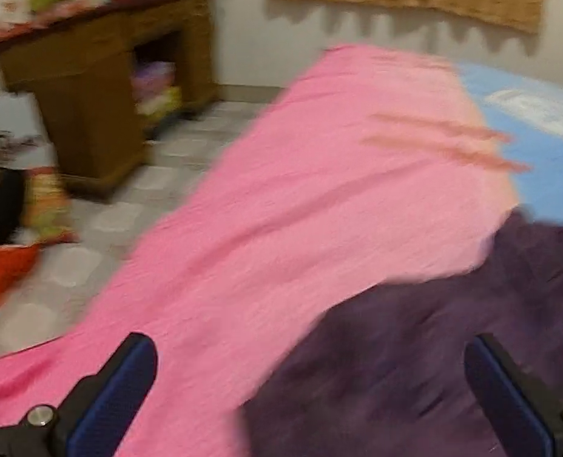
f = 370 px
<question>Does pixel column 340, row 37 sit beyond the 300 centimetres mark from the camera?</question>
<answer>nope</answer>
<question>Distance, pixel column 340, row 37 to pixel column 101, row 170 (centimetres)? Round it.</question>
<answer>142</answer>
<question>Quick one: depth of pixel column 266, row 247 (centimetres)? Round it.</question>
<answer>35</answer>
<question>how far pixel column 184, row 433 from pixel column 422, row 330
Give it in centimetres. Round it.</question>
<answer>18</answer>
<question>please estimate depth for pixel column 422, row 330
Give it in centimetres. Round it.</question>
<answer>25</answer>
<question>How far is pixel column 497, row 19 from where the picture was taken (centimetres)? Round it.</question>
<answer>142</answer>
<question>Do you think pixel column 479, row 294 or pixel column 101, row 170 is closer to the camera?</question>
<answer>pixel column 479, row 294</answer>
